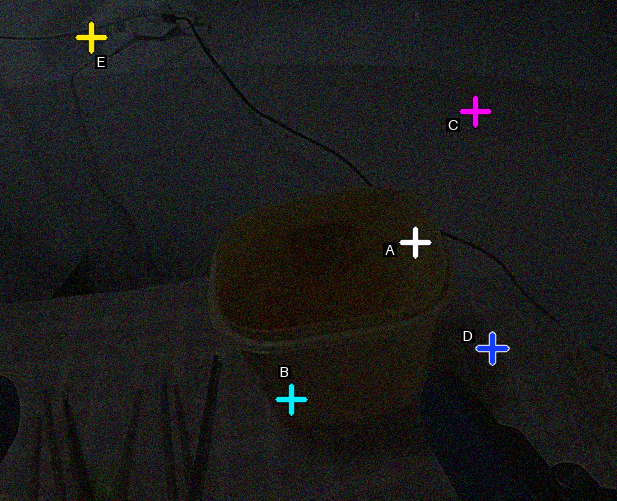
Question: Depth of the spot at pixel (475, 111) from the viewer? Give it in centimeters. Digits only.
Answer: 36.9

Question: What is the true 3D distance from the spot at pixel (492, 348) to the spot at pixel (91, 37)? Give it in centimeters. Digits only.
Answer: 53.3

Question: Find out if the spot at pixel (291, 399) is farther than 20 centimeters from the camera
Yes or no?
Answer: yes

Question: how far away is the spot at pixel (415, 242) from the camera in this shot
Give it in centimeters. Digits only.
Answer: 32.4

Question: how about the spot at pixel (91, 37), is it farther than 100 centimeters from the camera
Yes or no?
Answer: no

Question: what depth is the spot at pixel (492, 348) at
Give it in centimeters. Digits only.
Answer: 37.5

